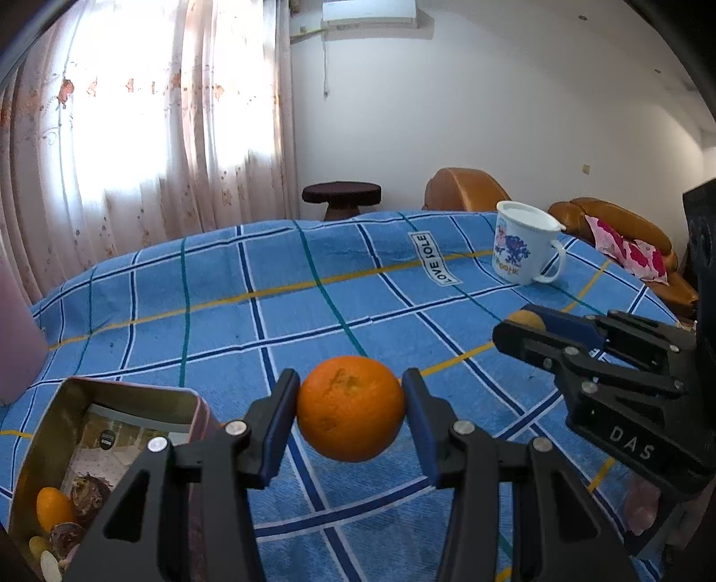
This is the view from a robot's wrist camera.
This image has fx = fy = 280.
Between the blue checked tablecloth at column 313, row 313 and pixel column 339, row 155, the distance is two thousand three hundred twenty-five millimetres.
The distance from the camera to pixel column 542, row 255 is two hundred ninety-three millimetres.
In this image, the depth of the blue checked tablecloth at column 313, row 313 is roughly two hundred seventy-one millimetres.
